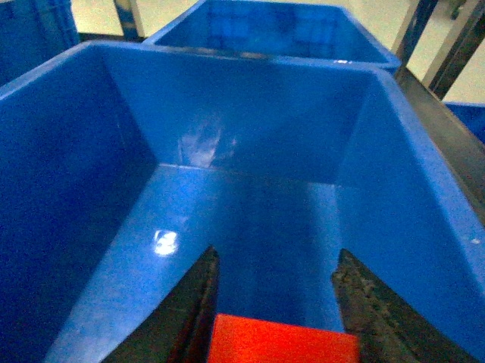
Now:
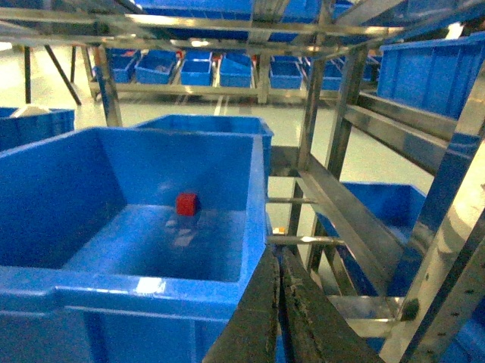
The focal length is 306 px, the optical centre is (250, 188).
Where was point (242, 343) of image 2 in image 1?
on the gripper
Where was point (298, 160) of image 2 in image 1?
hidden
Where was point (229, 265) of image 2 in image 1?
[331, 311]
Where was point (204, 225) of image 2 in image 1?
[276, 213]
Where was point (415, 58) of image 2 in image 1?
out of view
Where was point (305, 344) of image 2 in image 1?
on the gripper
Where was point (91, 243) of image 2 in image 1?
[110, 248]
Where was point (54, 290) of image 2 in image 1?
out of view
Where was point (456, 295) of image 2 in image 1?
out of view
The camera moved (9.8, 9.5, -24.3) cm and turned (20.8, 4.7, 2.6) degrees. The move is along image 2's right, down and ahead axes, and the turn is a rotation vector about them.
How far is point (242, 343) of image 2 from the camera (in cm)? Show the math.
In image 1: it moves with the camera, so can't triangulate
Estimated depth ≈ 6.2 cm
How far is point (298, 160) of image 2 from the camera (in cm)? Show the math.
In image 1: hidden, so can't triangulate
Estimated depth ≈ 106.5 cm
